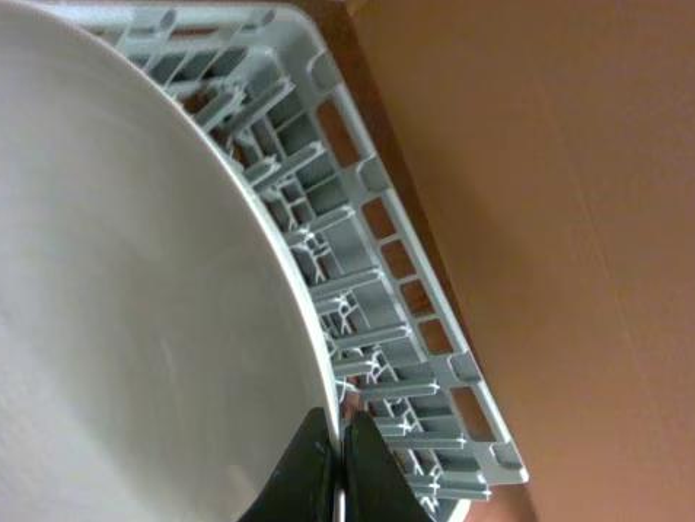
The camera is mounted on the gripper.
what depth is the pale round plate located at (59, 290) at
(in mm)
about 122 mm
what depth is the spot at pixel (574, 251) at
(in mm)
about 455 mm
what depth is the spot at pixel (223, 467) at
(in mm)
about 118 mm
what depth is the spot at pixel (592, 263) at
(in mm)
about 445 mm
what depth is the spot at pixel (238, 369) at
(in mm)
about 112 mm
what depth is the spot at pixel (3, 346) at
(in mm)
about 124 mm
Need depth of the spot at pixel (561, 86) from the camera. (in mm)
about 443 mm
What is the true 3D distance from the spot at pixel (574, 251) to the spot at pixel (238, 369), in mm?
about 421 mm
